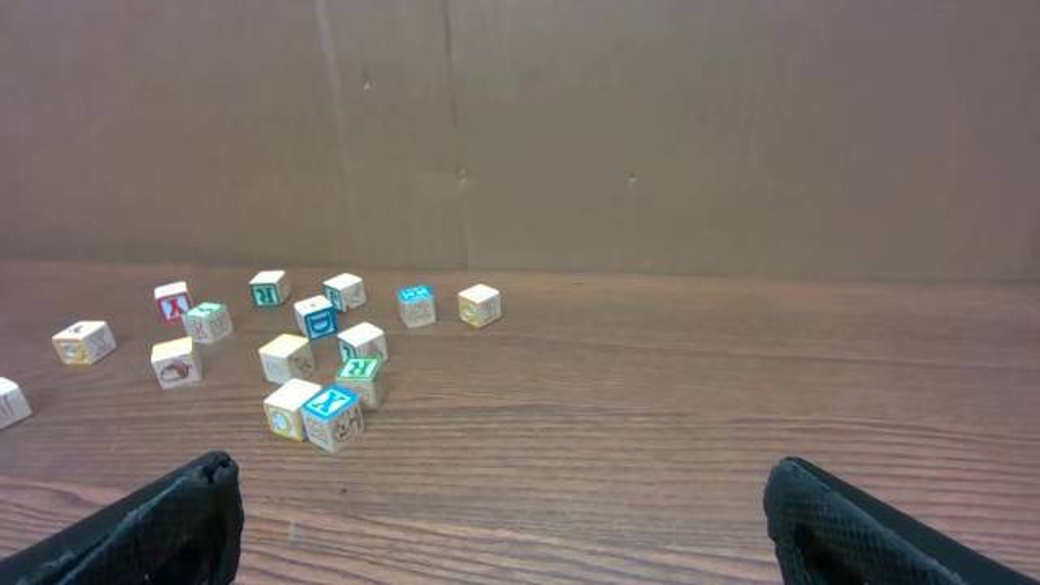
the picture-face cube @ x=333, y=421 physical width: 4.5cm
closest between the small wooden cube @ x=85, y=342 and the picture-face cube @ x=333, y=421: the picture-face cube
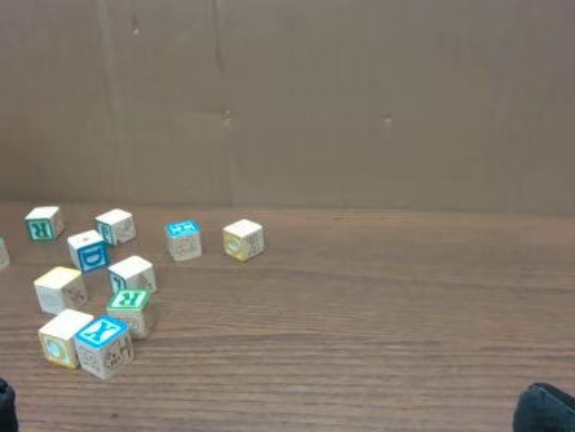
closest between the picture-face cube @ x=105, y=352 and the cream picture cube @ x=60, y=289: the picture-face cube
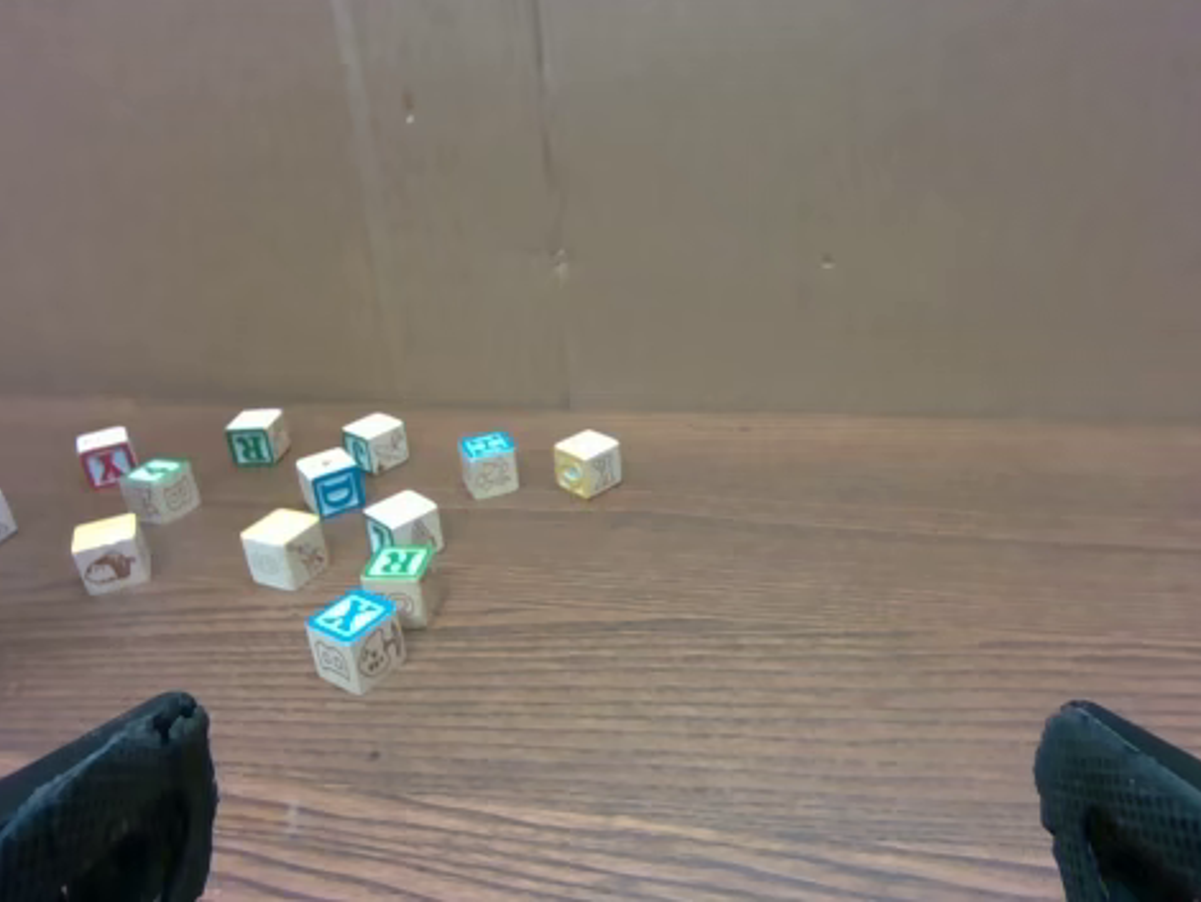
closest between the picture-face cube @ x=284, y=545 and the cream picture cube @ x=586, y=453: the picture-face cube
